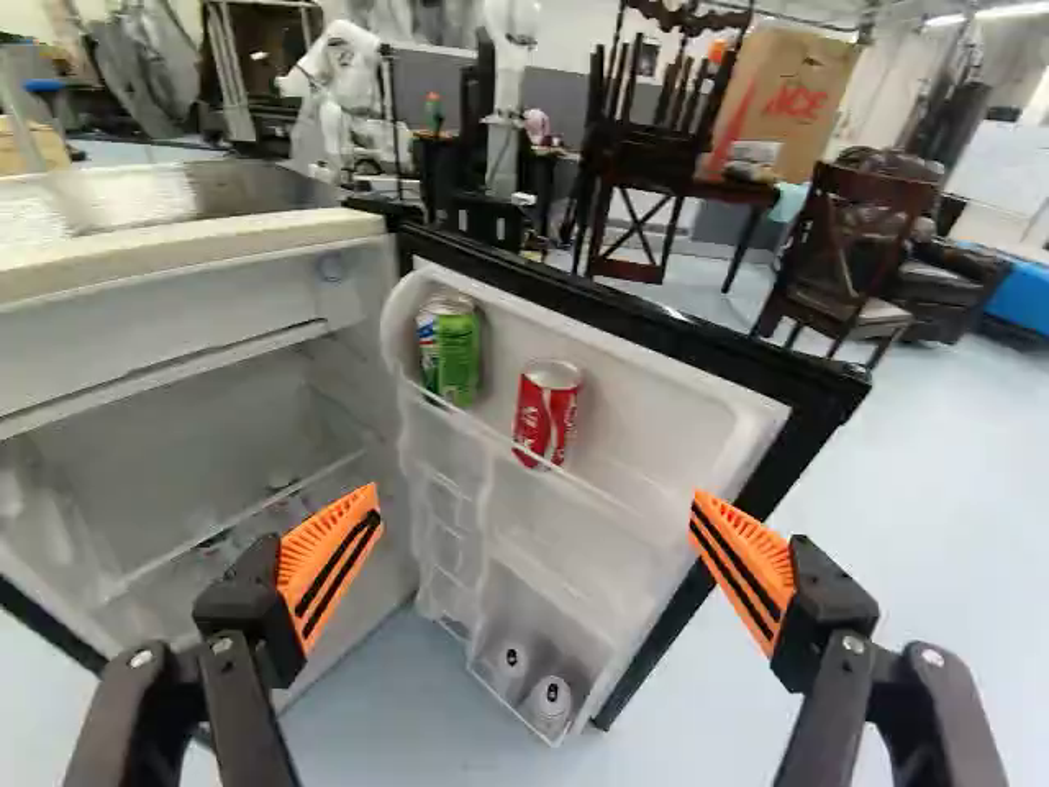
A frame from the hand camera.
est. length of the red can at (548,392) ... 0.089 metres.
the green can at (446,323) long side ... 0.115 metres.
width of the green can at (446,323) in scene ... 0.061 metres.
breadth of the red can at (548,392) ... 0.053 metres.
